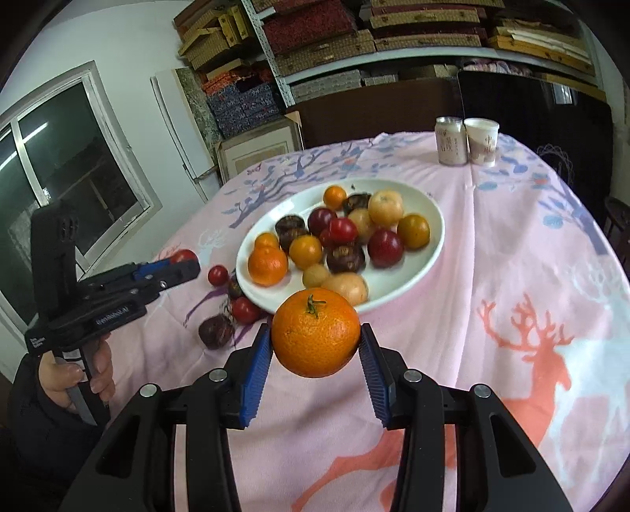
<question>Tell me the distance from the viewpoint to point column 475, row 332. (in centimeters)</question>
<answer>16.9</answer>
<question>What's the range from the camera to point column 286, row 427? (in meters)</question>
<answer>0.164</answer>
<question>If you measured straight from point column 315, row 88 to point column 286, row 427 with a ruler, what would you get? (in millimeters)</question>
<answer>1436</answer>
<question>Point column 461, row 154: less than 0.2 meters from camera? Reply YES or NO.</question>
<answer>NO</answer>
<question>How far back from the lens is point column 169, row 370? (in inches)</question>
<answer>9.5</answer>
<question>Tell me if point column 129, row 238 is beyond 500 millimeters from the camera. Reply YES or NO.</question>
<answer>YES</answer>
